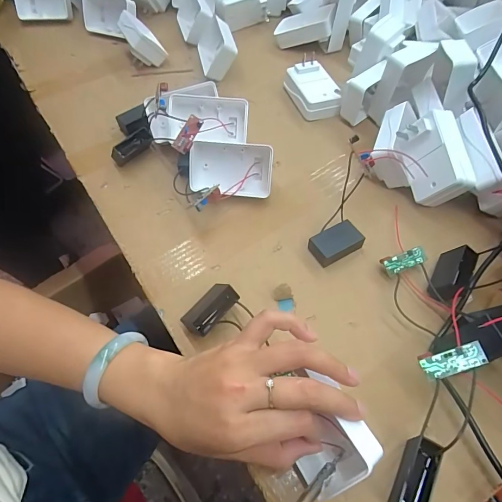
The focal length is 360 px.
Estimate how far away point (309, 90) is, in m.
0.47
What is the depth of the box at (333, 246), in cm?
36.2
